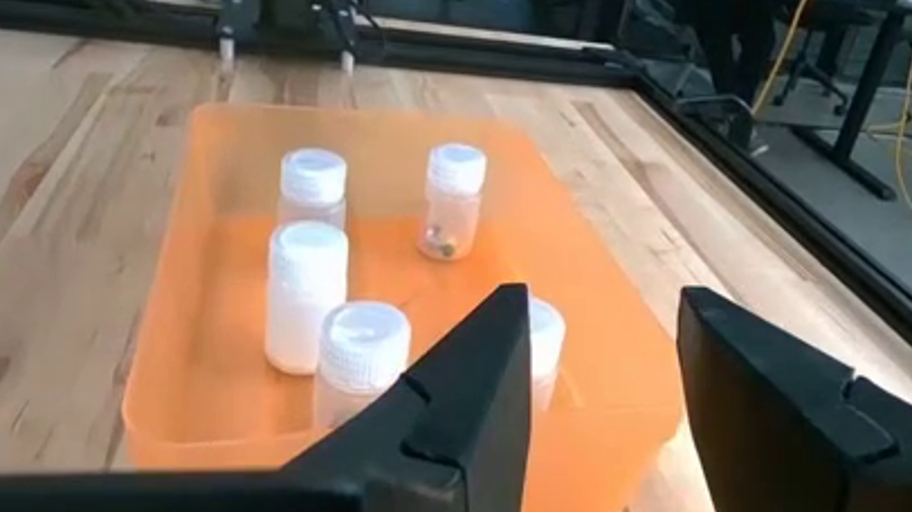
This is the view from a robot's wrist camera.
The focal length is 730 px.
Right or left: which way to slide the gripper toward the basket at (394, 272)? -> Left
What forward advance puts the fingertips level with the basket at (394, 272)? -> 10.5 inches
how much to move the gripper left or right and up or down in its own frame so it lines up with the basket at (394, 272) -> 3.7 inches left and 5.2 inches down
